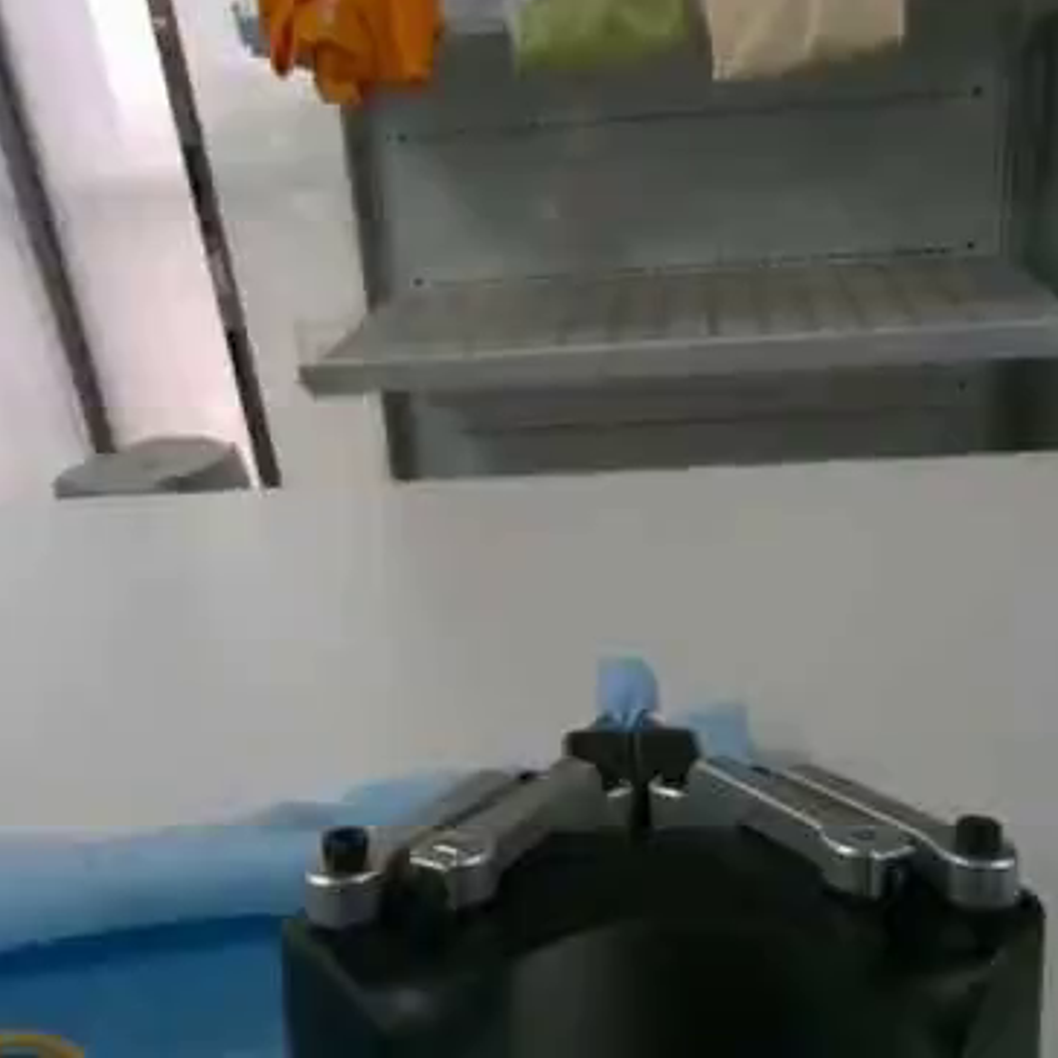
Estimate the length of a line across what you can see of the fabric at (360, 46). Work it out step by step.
Actual size ≈ 17.1 cm
Endpoints: (271, 46), (434, 46)
Size in pixels = 434 - 271 = 163 px
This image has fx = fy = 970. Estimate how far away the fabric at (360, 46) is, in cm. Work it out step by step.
Depth = focal length · actual size / size in pixels = 970 · 17.1 / 163 = 101.8 cm
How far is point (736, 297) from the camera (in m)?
1.21
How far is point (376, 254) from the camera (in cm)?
141.6
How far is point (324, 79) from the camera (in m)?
0.98
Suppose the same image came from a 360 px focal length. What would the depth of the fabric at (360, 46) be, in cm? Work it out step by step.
Depth = focal length · actual size / size in pixels = 360 · 17.1 / 163 = 37.8 cm
